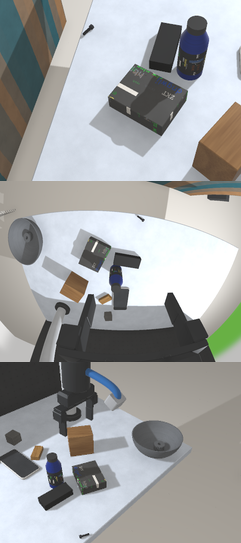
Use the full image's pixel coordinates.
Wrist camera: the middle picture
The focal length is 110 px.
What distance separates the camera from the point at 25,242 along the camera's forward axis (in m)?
0.337

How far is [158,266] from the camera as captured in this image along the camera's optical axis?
43.2 centimetres

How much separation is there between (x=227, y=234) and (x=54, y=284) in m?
2.071

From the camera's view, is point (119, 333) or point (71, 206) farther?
point (71, 206)

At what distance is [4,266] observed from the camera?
111.8 centimetres

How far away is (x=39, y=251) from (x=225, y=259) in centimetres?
87.6

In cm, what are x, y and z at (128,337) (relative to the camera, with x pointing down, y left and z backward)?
(42.6, -5.0, -62.9)

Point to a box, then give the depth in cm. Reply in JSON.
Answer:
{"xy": [94, 254], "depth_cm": 36.2}

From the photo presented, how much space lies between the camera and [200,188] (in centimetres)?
53.5

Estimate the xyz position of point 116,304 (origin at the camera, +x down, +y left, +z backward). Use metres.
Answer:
(0.163, 0.019, -0.524)

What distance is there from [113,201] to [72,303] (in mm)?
897

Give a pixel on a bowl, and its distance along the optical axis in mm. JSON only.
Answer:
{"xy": [22, 247], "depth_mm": 331}

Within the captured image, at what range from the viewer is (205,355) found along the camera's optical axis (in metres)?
0.458

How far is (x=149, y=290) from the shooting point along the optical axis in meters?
0.496

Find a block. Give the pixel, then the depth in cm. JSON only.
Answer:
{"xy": [126, 260], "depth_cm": 38.8}

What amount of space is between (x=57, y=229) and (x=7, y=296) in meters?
2.617

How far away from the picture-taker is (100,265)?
384 millimetres

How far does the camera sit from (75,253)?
389 millimetres

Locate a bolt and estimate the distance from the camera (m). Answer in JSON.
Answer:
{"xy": [140, 218], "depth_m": 0.330}

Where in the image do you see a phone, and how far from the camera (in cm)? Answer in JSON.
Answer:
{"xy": [121, 299], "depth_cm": 50.5}

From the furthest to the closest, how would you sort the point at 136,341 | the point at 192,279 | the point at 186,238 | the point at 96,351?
the point at 136,341, the point at 96,351, the point at 192,279, the point at 186,238

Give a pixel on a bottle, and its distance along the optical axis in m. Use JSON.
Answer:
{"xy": [115, 278], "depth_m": 0.345}

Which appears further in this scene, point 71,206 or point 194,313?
point 71,206
